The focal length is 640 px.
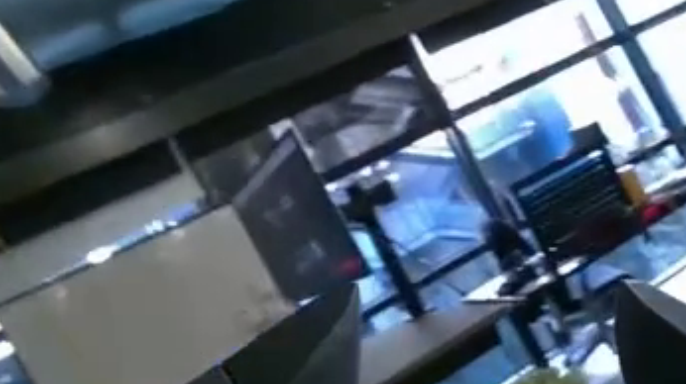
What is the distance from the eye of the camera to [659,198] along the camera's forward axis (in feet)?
8.952

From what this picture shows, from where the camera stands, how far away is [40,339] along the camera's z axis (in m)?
3.029

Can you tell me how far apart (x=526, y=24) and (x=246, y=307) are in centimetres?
232.7

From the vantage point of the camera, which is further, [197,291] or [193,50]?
[193,50]

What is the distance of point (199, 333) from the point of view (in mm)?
3138

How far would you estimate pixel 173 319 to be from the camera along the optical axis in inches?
123.18

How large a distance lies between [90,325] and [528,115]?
8.389 ft

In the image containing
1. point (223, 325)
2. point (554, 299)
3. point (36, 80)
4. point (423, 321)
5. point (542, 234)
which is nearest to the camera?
point (423, 321)

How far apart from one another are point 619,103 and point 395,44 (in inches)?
57.23

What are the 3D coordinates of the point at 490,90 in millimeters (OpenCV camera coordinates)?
(879, -603, 3721)

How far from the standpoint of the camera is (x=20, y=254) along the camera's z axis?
323.6 centimetres

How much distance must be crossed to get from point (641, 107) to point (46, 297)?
11.232ft

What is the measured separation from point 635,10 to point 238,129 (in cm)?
259.0

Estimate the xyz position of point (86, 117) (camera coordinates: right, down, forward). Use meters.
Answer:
(-1.251, -0.367, 3.386)

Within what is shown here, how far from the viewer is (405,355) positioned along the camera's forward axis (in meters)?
1.299

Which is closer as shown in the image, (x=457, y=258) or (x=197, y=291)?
(x=197, y=291)

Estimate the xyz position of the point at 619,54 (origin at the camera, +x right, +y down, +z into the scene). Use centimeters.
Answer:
(175.5, -87.6, 387.6)

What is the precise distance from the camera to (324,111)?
11.773 ft

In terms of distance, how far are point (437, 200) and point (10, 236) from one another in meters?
2.113

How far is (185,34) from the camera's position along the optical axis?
3518 mm

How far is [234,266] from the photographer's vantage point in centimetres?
321.1

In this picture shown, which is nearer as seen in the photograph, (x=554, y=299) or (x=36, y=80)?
(x=36, y=80)

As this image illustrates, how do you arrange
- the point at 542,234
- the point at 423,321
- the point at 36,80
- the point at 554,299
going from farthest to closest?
the point at 554,299 > the point at 36,80 > the point at 542,234 > the point at 423,321
